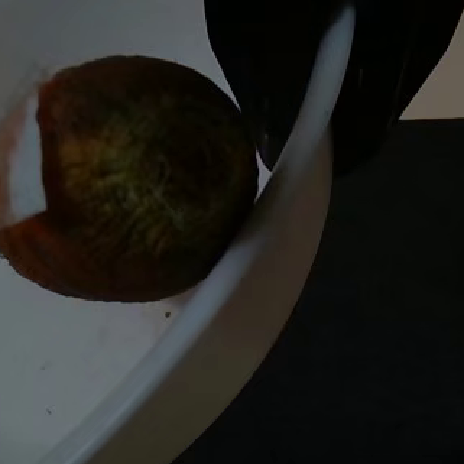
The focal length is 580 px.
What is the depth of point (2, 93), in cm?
17.2
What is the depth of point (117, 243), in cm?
7.0
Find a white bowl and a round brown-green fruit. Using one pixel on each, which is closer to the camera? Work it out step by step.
White bowl: at (20, 391), depth: about 13.2 cm
Round brown-green fruit: at (127, 181), depth: about 6.9 cm
Comparison: 6.9 < 13.2
Answer: round brown-green fruit
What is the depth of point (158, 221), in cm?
6.9
